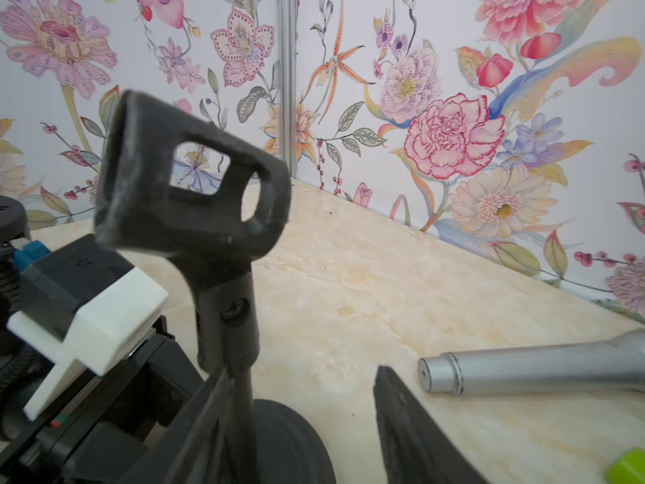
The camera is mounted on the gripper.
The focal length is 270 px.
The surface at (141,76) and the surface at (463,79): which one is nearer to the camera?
surface at (463,79)
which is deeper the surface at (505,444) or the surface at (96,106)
surface at (96,106)
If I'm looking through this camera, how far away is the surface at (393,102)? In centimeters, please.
52.9
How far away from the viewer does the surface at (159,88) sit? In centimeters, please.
53.4
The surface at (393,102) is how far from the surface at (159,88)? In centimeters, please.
48.1
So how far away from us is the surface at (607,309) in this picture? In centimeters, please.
40.0
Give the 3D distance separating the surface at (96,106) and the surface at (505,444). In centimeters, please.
73.7
